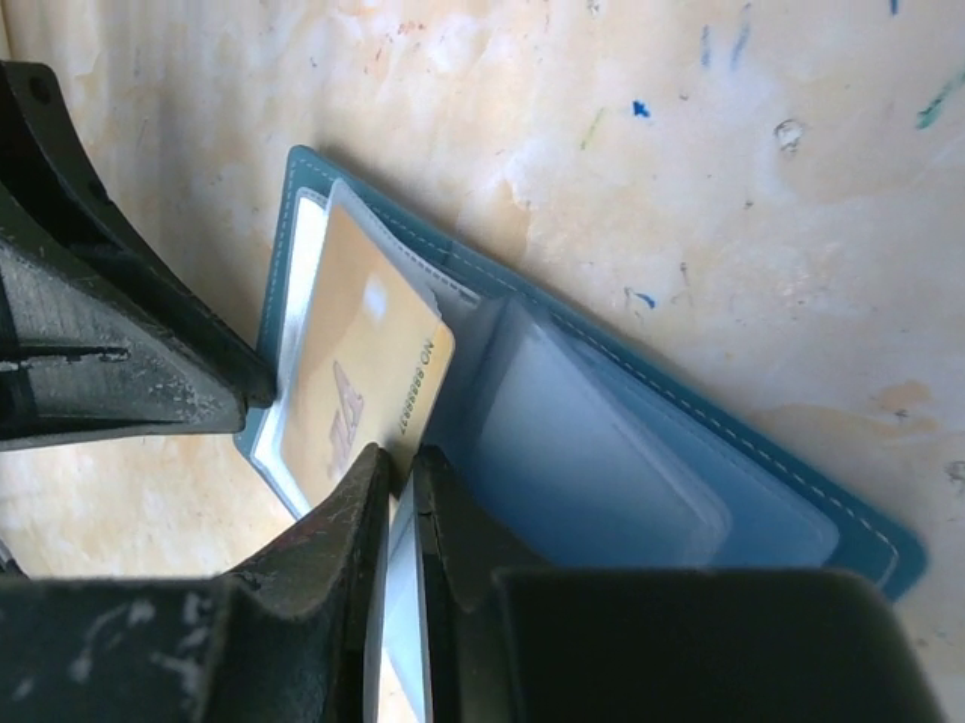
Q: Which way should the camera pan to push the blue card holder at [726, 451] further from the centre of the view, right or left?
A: Left
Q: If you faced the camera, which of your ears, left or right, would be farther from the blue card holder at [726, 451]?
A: Right
